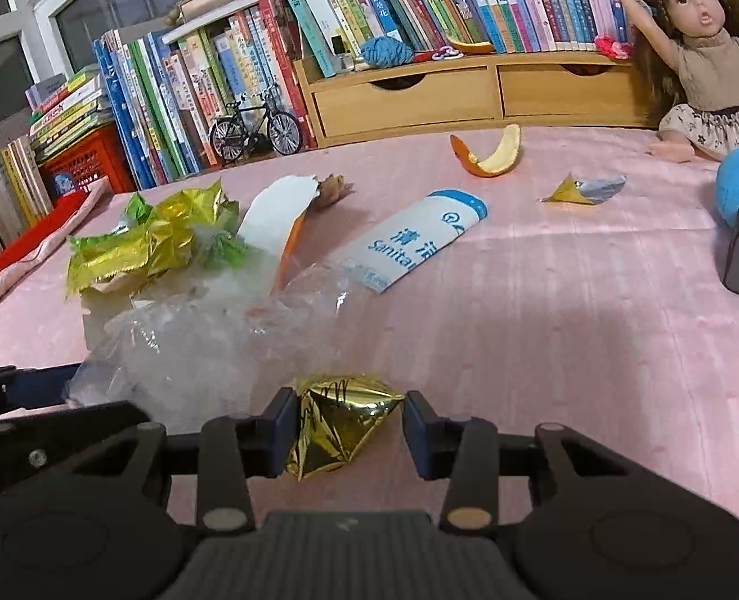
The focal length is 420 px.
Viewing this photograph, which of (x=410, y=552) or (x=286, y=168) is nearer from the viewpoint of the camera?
(x=410, y=552)

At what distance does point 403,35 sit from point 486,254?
416mm

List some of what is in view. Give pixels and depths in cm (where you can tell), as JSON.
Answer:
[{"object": "pointed wad", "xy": [340, 424], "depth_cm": 14.2}, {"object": "orange peel", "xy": [492, 157]}, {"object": "doll", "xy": [714, 46]}, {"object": "pink bench", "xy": [550, 344], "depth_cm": 19.0}, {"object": "small gold foil scrap", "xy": [578, 190], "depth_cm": 27.9}]

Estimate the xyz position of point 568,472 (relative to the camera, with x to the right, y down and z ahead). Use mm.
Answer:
(38, 32, 68)

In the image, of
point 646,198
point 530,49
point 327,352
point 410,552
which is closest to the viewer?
point 410,552

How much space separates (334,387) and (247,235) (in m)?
0.182

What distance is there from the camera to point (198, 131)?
2.007 feet

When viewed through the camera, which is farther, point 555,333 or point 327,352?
point 327,352

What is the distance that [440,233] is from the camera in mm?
276

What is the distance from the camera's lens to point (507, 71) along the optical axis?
1.457 ft

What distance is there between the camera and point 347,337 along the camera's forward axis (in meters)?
0.226

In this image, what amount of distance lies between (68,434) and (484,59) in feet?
1.744

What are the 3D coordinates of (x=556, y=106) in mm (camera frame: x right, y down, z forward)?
(239, -243, 451)

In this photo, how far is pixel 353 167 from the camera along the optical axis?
43.9 centimetres

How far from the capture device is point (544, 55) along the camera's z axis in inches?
16.25

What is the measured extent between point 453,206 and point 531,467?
23.7 cm

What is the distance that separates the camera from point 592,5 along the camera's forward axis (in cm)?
38.0

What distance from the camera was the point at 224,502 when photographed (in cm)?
5.9
